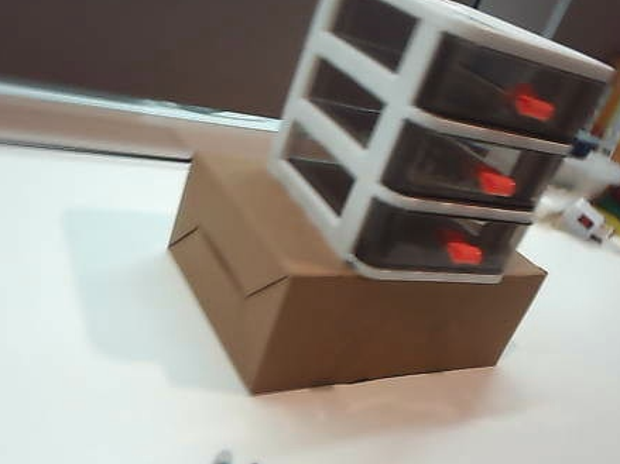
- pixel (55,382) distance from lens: 0.37 m.
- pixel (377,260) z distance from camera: 0.40 m.
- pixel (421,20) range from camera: 0.37 m.
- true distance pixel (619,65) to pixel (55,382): 1.13 m.
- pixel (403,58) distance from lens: 0.40 m.
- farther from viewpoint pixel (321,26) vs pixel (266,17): Pixel (266,17).
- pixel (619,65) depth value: 1.17 m.
